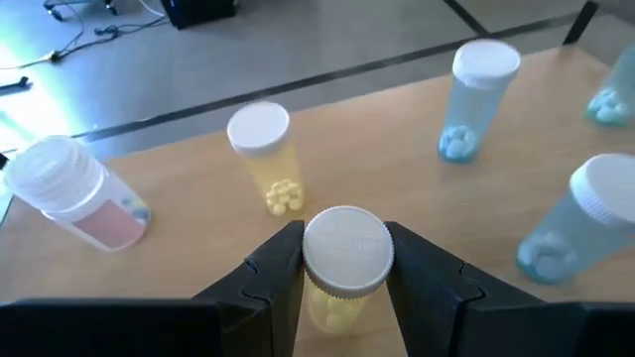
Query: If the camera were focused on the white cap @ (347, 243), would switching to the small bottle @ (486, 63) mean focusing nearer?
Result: no
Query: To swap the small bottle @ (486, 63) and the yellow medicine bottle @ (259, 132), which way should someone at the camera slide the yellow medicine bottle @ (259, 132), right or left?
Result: right
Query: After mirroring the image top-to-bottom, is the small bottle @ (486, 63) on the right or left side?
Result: right
